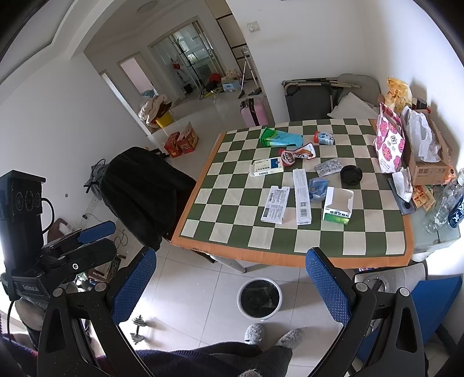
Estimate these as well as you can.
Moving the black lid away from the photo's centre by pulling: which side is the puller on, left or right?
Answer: right
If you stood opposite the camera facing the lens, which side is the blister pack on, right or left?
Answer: left
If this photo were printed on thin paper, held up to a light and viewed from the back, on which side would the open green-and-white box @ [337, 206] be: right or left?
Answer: left
